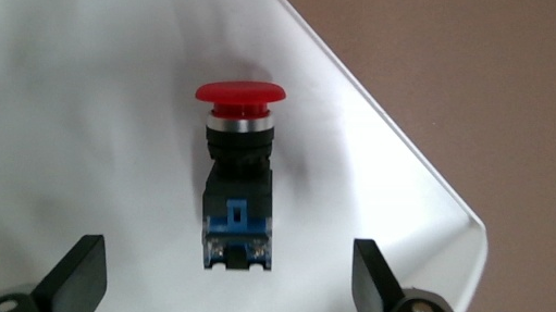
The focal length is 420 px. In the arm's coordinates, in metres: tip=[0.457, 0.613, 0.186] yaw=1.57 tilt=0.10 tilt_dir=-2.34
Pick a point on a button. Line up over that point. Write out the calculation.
Button: at (236, 170)
Going straight down, the gripper lands at: (236, 235)
Offset right in the image ≈ 0.000 m
Offset up in the image ≈ 0.028 m
Image right, in the arm's axes = (cos(yaw), sin(yaw)) = (cos(1.57), sin(1.57)) = (0.001, 1.000)
Image up, in the arm's axes = (-sin(yaw), cos(yaw)) = (-1.000, 0.001)
Move = offset right · image right + offset up · image up = 0.000 · (0.001, 1.000) + 0.028 · (-1.000, 0.001) = (-0.028, 0.000) m
New position = tip + move = (0.457, 0.613) + (-0.028, 0.000) = (0.429, 0.613) m
Length of the move = √((-0.028)² + 0.000²) = 0.028 m
Lined up before the move (within 0.02 m)? 0.028 ≥ 0.02, so no
